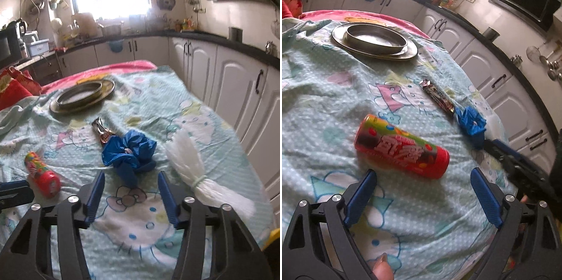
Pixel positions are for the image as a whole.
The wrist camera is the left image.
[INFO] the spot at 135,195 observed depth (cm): 14.6
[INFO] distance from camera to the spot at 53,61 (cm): 101.0
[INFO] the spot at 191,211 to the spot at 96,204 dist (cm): 6.5
